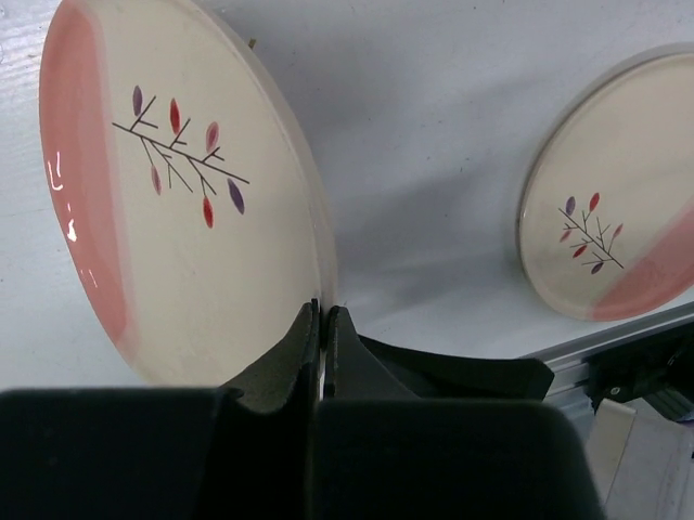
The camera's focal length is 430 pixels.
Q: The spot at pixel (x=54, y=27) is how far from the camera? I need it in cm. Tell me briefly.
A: Maybe 21.6 centimetres.
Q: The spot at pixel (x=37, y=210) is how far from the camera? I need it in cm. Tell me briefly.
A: Maybe 25.7 centimetres.
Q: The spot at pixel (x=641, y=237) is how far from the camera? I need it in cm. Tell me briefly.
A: Maybe 34.2 centimetres.
